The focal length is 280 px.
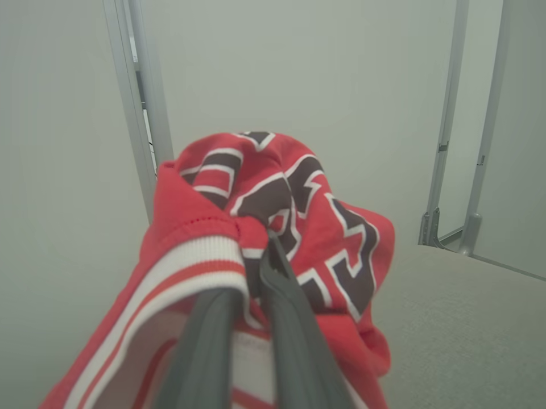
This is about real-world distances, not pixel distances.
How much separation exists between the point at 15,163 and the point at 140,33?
29.7cm

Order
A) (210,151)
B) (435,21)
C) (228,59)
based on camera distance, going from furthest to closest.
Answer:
1. (435,21)
2. (228,59)
3. (210,151)

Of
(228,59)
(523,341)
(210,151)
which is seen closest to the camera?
(210,151)

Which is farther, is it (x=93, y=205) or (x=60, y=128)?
(x=93, y=205)

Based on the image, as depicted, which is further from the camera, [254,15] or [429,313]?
[254,15]

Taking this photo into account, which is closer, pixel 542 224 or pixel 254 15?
pixel 254 15

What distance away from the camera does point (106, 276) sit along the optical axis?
0.52 meters

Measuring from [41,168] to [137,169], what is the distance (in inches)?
5.91

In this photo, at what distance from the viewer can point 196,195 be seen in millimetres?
86

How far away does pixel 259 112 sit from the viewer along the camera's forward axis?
0.62m

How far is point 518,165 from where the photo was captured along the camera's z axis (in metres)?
0.90

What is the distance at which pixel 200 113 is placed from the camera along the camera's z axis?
0.56 metres

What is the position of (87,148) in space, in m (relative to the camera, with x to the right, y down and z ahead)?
(-0.317, -0.097, 0.460)

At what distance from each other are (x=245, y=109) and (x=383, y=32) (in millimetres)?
450

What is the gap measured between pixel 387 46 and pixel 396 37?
3.9 centimetres

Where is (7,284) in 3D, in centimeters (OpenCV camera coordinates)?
(-45.2, 13.7, 42.9)

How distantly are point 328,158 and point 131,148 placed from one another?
1.598 ft

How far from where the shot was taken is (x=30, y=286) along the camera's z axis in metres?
0.45

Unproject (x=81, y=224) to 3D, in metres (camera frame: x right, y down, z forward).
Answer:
(-0.346, 0.036, 0.477)

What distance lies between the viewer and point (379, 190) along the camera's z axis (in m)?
0.92

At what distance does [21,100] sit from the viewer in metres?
0.40

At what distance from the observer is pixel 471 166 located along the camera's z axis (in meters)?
1.00

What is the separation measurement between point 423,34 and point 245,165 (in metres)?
0.99
